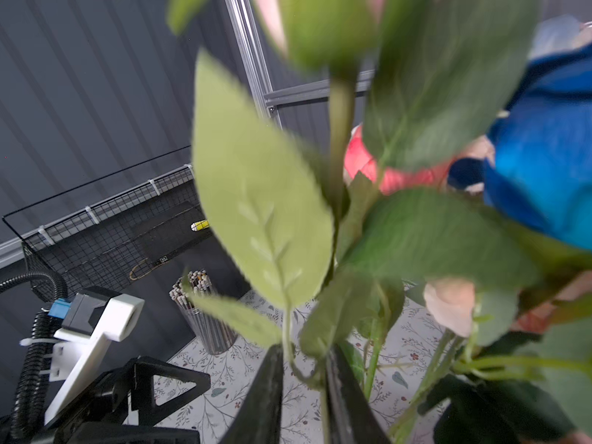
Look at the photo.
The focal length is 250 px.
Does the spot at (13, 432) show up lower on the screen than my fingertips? Yes.
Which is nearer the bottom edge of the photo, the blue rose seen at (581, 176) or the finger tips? The finger tips.
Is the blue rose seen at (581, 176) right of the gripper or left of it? Right.
